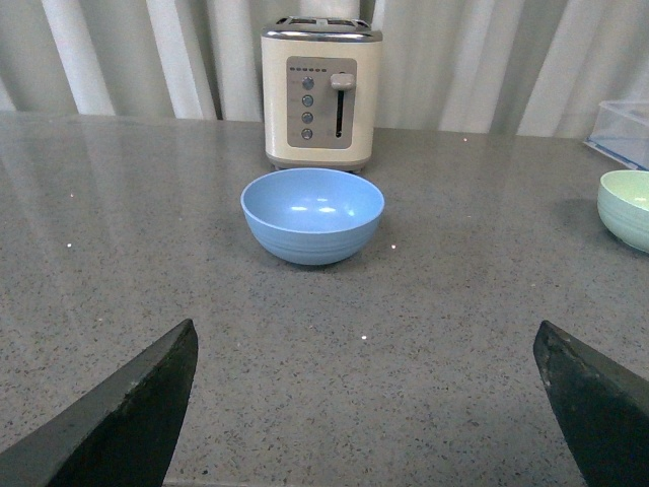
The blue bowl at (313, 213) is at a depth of 17.2 inches.
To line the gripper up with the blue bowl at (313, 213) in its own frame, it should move 0.8 inches to the left and 4.5 inches down.
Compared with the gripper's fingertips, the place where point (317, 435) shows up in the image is lower.
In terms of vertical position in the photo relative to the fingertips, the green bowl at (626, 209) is further up.
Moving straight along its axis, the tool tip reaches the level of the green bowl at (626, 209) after 11.3 inches.
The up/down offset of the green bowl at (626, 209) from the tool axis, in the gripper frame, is 3.8 inches down.
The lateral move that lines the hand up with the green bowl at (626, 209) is 11.5 inches to the right.
